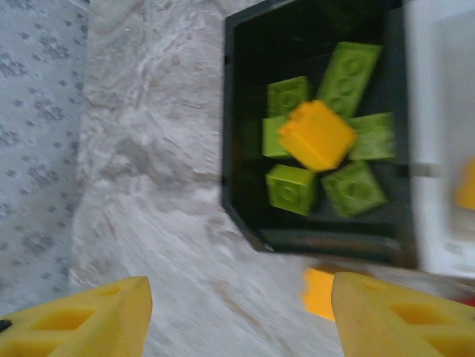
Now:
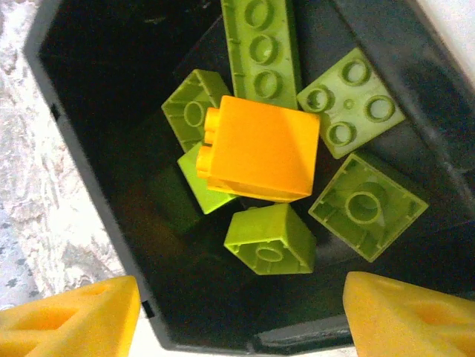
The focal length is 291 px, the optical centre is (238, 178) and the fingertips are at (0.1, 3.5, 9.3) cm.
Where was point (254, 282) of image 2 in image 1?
[268, 208]
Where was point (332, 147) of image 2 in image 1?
[353, 153]
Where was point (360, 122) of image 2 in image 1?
[374, 148]
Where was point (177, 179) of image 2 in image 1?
[257, 128]
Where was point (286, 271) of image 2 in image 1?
[291, 208]
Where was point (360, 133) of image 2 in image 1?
[371, 153]
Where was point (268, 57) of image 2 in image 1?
[345, 91]
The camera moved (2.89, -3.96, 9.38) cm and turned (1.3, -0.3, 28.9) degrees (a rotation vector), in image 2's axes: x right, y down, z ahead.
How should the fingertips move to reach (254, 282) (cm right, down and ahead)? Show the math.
Match in image 1: (268, 208)
Lens distortion: small
With the camera's turn undone = (268, 208) rotated by (-1.3, 0.3, -28.9) degrees = (282, 196)
Disparity in y = 196 - 282 = -86 px
Pixels from centre = 196 - 178 = 18 px
Depth = (focal length × move down - pixels from centre × move ahead) / disparity = (291 × (-3.96) - 18 × 9.38) / (-86) = (-1152.36 - 168.84) / (-86) = -1321.2 / (-86) = 15.4 cm
Right of the camera = (x - centre x) × depth / focal length = (254 - 238) × 15.4 / 291 = 0.8 cm
Down from the camera = (y - centre y) × depth / focal length = (282 - 178) × 15.4 / 291 = 5.5 cm
From the fingertips = (right, down, depth) - fingertips = (0.8, 5.5, 15.4) - (0.1, 3.5, 9.3) = (0.7, 2.0, 6.1) cm
If I closed now, would that point be between the fingertips? no
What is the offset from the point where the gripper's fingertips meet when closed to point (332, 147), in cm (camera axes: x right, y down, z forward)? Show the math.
Match in image 1: (353, 153)
Lens distortion: small
With the camera's turn undone = (353, 153) rotated by (-1.3, 0.3, -28.9) degrees = (330, 107)
Disparity in y = 107 - 147 = -40 px
Pixels from centre = 107 - 178 = -71 px
Depth = (focal length × move down - pixels from centre × move ahead) / disparity = (291 × (-3.96) - (-71) × 9.38) / (-40) = (-1152.36 - (-665.98)) / (-40) = -486.38 / (-40) = 12.2 cm
Right of the camera = (x - centre x) × depth / focal length = (332 - 238) × 12.2 / 291 = 3.9 cm
Down from the camera = (y - centre y) × depth / focal length = (147 - 178) × 12.2 / 291 = -1.3 cm
From the fingertips = (right, down, depth) - fingertips = (3.9, -1.3, 12.2) - (0.1, 3.5, 9.3) = (3.8, -4.8, 2.9) cm
If I closed now, would that point be between the fingertips? no
